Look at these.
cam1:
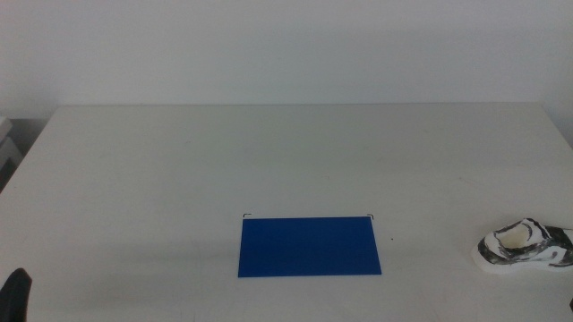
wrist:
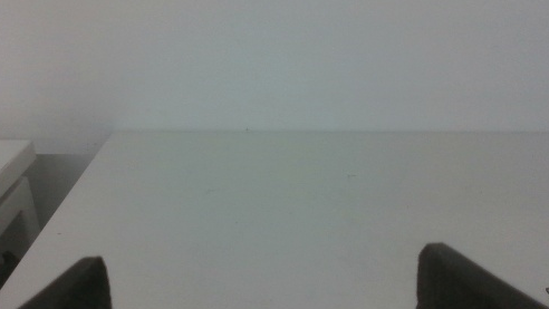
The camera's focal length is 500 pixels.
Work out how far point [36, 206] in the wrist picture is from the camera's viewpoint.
Its depth is about 70 cm.

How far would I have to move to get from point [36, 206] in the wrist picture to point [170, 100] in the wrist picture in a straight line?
I get 26 cm.

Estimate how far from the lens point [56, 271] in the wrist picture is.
40 cm or so.

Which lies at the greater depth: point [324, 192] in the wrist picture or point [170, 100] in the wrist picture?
Point [170, 100] in the wrist picture.

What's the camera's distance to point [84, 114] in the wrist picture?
I'd say 64 cm.

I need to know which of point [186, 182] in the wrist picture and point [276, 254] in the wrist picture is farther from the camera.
Point [186, 182] in the wrist picture, by depth.

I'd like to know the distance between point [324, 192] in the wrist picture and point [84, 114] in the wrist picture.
Estimated: 34 cm.

